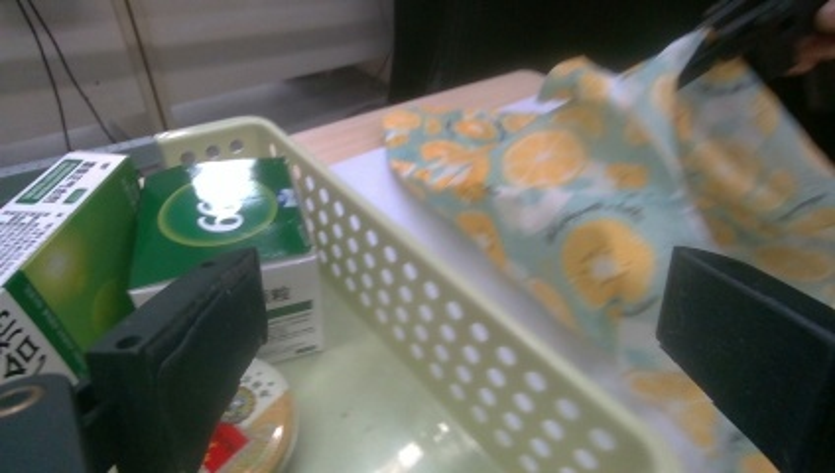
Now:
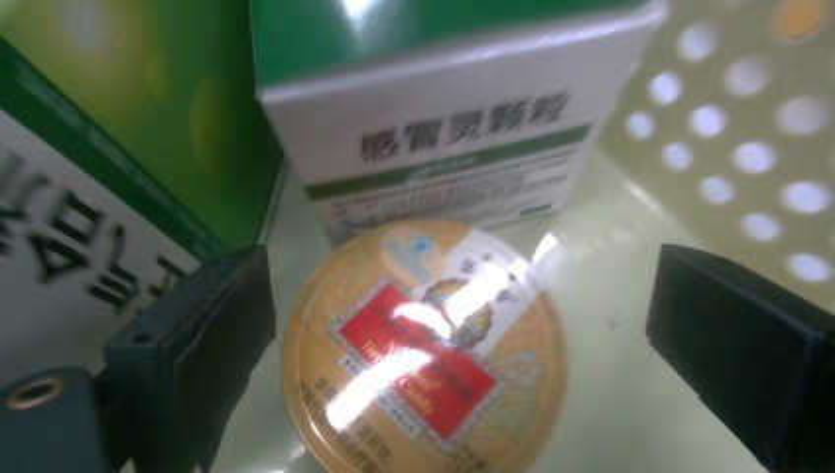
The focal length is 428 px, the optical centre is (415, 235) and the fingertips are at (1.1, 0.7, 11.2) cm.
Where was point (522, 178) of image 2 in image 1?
[285, 329]
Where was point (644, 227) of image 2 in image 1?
[375, 355]
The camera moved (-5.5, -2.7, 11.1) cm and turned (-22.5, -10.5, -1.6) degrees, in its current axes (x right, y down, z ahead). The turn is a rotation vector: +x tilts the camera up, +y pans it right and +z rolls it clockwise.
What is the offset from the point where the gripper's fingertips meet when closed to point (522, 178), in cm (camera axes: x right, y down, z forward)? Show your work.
Same point in image 1: (285, 329)
Lens distortion: small
Corrected for the turn = (285, 329) rotated by (22.5, 10.5, 1.6) degrees = (368, 155)
Parallax in x = 368 - 522 = -154 px
Pixels from centre = 368 - 415 = -47 px
Depth = (focal length * move right - pixels from centre * move ahead) / parallax = (428 * (-5.5) - (-47) * 11.1) / (-154) = (-2354 - (-521.7)) / (-154) = -1832.3 / (-154) = 11.9 cm
Right of the camera = (x - centre x) * depth / focal length = (522 - 415) * 11.9 / 428 = 3.0 cm
Down from the camera = (y - centre y) * depth / focal length = (178 - 235) * 11.9 / 428 = -1.6 cm
Offset = (right, down, depth) - fingertips = (3.0, -1.6, 11.9) - (1.1, 0.7, 11.2) = (1.9, -2.3, 0.7) cm
Between the fingers? no
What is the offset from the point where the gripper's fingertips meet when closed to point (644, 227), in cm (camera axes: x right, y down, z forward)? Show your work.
Same point in image 1: (375, 355)
Lens distortion: small
Corrected for the turn = (375, 355) rotated by (22.5, 10.5, 1.6) degrees = (454, 183)
Parallax in x = 454 - 644 = -190 px
Pixels from centre = 454 - 415 = 39 px
Depth = (focal length * move right - pixels from centre * move ahead) / parallax = (428 * (-5.5) - 39 * 11.1) / (-190) = (-2354 - 432.9) / (-190) = -2786.9 / (-190) = 14.7 cm
Right of the camera = (x - centre x) * depth / focal length = (644 - 415) * 14.7 / 428 = 7.9 cm
Down from the camera = (y - centre y) * depth / focal length = (227 - 235) * 14.7 / 428 = -0.3 cm
Offset = (right, down, depth) - fingertips = (7.9, -0.3, 14.7) - (1.1, 0.7, 11.2) = (6.8, -1.0, 3.5) cm
Between the fingers? no
